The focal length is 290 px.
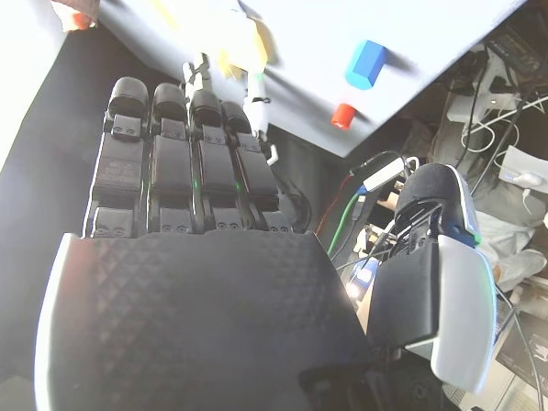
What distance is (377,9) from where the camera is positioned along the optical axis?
255 millimetres

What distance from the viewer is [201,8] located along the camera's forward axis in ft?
1.238

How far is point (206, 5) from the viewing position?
1.204 feet

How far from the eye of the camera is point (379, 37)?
288 millimetres

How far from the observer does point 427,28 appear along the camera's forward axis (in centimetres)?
25.1

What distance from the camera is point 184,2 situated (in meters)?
0.377

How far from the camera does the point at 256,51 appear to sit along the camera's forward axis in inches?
16.22

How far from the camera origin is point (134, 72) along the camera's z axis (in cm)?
71.7
